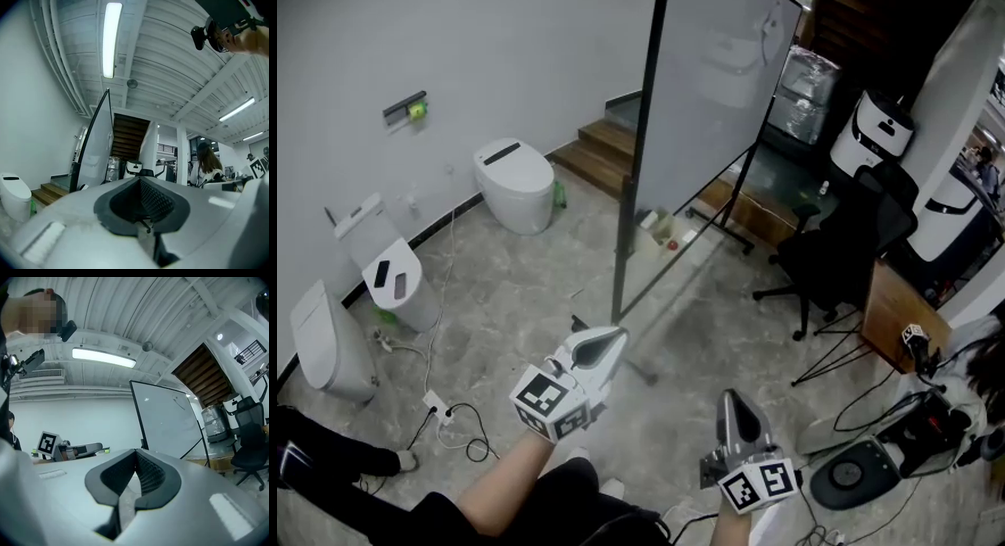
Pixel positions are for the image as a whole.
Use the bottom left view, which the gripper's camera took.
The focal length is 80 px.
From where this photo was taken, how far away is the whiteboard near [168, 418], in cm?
81.3cm.
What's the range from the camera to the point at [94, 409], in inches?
87.9in.
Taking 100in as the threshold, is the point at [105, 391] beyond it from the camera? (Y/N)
N.
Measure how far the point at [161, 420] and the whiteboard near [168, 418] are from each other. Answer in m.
0.125m.
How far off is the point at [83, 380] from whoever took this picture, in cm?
192.9cm.
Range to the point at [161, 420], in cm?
74.8cm.
